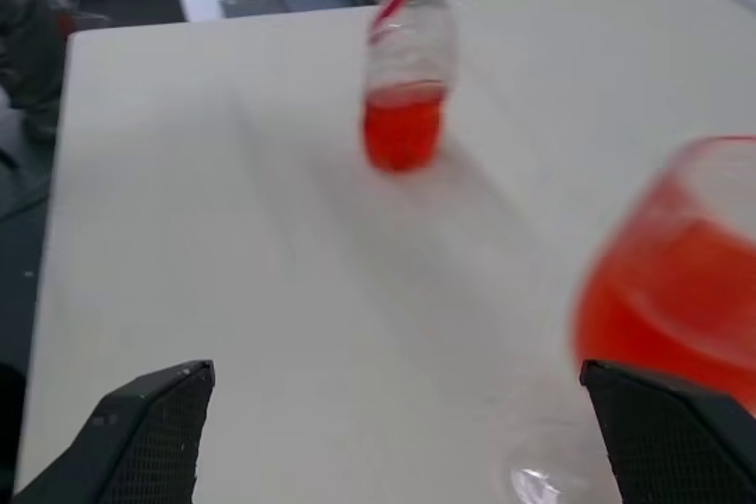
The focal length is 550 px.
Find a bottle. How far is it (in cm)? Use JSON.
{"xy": [410, 73], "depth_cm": 35.5}
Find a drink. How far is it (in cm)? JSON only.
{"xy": [403, 113], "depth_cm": 37.1}
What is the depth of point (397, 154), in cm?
39.7
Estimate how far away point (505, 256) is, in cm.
35.6
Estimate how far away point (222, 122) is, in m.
0.448
